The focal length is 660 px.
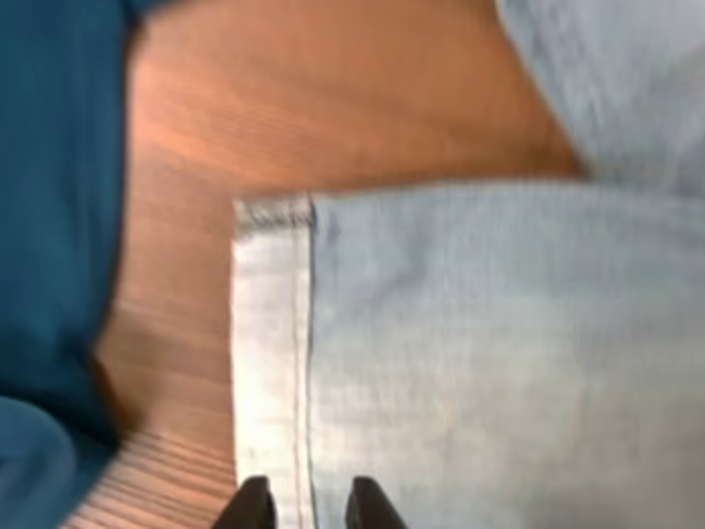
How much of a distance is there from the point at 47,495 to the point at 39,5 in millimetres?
205

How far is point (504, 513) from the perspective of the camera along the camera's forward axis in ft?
1.013

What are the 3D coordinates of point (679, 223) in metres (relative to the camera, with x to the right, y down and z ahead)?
(0.145, -0.018, 0.299)

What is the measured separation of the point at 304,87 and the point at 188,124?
0.174 feet

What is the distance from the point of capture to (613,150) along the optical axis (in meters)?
0.295

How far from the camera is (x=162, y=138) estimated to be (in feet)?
0.941

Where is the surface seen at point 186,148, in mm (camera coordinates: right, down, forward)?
(-74, -51, 288)

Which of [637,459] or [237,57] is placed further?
[637,459]

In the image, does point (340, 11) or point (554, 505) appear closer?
point (340, 11)

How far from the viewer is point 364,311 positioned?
0.297 m

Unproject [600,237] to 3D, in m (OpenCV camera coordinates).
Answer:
(0.110, -0.012, 0.298)

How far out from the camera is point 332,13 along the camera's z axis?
285 millimetres

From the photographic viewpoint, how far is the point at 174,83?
0.934ft

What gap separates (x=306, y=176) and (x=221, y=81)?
55mm

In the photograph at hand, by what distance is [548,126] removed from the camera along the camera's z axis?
29.3cm

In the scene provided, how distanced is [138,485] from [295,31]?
220 mm

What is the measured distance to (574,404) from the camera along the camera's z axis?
0.305 metres

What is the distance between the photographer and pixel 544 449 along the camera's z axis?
12.06 inches

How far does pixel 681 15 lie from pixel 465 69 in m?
0.096

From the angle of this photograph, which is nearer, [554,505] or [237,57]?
[237,57]

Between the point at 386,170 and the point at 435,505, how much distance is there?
15.7 centimetres
